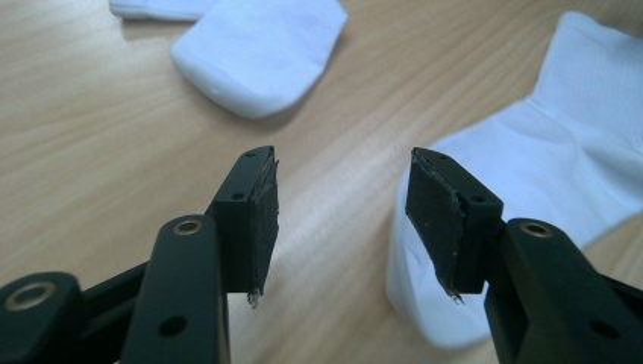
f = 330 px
### How far is it from the point at (475, 144) over to the point at (570, 287)?
1: 139 mm 2: 72 mm
1: 139 mm

### What's the z-distance of the point at (229, 79) from the camera?
1: 168 mm 2: 29 mm 3: 51 mm 4: 93 mm
1: 168 mm

### farther from camera: the point at (519, 170) or the point at (578, 263)?
1: the point at (519, 170) 2: the point at (578, 263)
1: the point at (519, 170)

### How far away does the point at (570, 287) sit from the point where this was shot?
1: 112 mm 2: 30 mm 3: 58 mm 4: 216 mm
3: 58 mm

